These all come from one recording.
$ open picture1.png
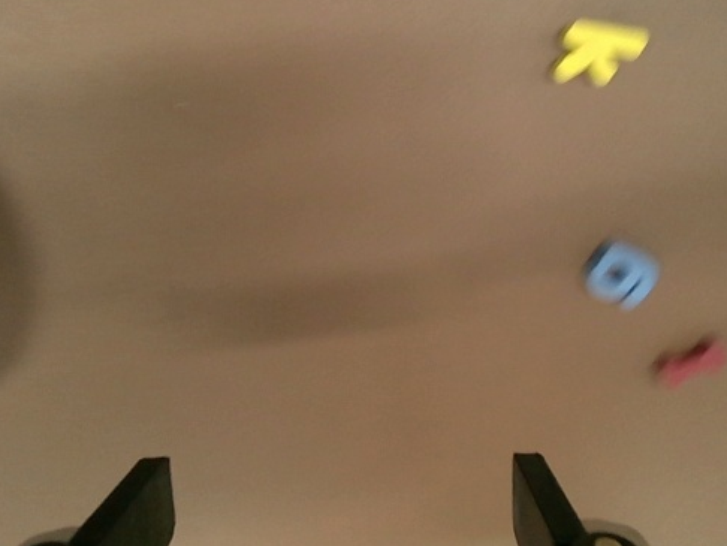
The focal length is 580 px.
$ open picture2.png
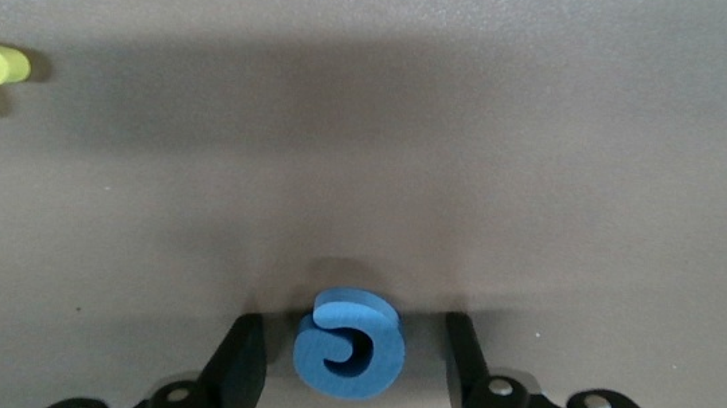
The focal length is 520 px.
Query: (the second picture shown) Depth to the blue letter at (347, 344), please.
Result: Close to 14.5 centimeters.
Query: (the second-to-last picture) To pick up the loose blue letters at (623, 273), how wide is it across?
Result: Approximately 3.5 centimeters.
